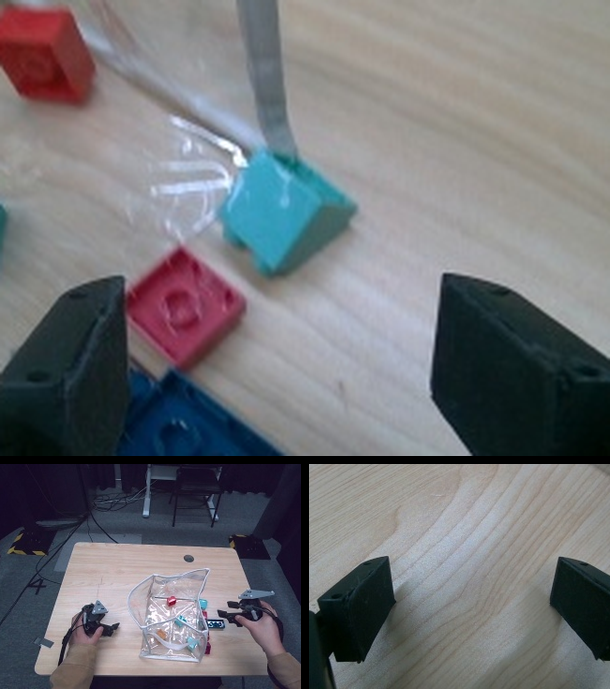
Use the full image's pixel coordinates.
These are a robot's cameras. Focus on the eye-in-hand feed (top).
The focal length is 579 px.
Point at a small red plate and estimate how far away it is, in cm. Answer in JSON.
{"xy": [186, 306], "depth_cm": 19.2}
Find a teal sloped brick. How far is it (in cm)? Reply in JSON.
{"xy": [287, 207], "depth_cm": 18.8}
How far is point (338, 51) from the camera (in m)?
0.256
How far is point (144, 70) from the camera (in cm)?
25.1
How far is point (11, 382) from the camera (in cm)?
6.9
